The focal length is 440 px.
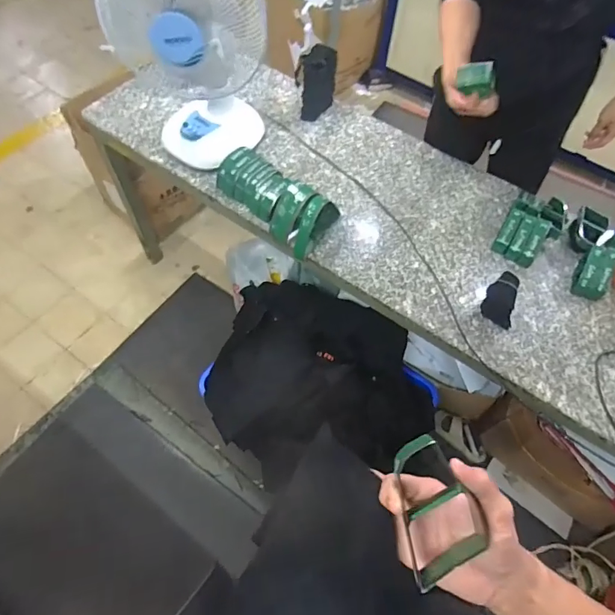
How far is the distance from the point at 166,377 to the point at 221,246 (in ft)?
2.227

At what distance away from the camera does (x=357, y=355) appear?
1.226 metres

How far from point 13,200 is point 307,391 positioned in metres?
1.893

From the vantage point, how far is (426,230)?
118.1 cm

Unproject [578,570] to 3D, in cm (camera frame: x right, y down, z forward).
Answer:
(83.3, 80.7, 136.6)

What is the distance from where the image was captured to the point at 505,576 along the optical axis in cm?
35.2

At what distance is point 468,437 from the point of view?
1548 mm

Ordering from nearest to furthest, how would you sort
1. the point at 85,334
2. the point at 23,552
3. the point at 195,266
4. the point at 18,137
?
the point at 23,552
the point at 85,334
the point at 195,266
the point at 18,137

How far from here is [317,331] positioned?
1.243m

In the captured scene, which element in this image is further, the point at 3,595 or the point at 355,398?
the point at 3,595

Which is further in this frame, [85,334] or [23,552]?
[85,334]

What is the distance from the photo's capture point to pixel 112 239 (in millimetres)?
2141

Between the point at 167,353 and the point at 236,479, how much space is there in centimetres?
54.5

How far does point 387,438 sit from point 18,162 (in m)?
2.215

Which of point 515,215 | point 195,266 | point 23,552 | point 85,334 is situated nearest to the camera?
point 515,215

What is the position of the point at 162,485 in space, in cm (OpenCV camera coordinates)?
(-49.9, 61.3, 153.4)

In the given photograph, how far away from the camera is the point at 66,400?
160.0 centimetres

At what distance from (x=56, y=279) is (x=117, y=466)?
89.7 centimetres

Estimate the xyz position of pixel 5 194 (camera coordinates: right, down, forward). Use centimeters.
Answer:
(-145.5, -54.6, 214.0)

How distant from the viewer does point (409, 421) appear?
48.98 inches

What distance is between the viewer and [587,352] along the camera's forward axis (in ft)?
3.316

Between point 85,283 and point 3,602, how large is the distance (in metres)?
1.172
